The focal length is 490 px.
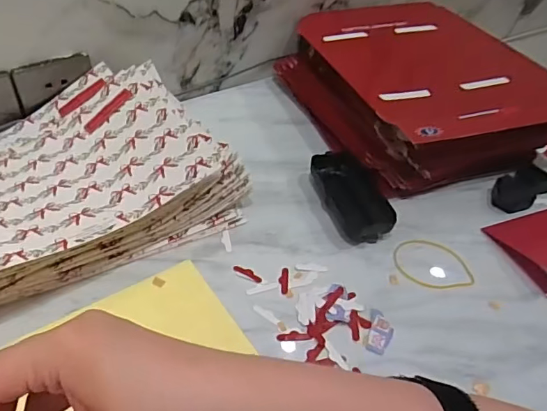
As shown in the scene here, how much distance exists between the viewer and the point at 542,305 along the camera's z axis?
1.487ft

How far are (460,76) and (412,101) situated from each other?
86 mm

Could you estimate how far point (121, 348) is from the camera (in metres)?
0.208

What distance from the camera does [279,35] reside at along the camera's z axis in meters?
0.653

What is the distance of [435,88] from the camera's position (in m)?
0.544

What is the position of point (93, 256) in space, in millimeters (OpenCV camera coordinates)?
(-160, 45, 420)

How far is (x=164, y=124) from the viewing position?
46.8cm

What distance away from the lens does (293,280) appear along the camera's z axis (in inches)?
17.59

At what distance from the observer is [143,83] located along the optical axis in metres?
0.495

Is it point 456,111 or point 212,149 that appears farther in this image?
point 456,111

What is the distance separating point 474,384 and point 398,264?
11.8cm

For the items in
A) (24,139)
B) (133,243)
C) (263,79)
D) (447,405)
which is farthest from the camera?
(263,79)

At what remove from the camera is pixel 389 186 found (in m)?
0.532

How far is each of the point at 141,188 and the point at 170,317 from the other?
11.5cm

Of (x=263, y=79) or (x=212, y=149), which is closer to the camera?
(x=212, y=149)

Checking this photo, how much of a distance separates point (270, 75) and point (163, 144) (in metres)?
0.283

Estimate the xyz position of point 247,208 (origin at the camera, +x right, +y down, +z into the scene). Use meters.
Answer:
(-0.028, 0.003, 0.504)

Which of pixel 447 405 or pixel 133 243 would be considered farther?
pixel 133 243

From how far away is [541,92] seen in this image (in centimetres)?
55.2

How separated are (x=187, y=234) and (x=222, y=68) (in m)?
0.269

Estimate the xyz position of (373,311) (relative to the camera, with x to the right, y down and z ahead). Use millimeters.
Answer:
(84, 90, 435)

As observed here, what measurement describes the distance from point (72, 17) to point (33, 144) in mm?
140

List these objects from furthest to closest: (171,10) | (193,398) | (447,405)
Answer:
(171,10)
(447,405)
(193,398)
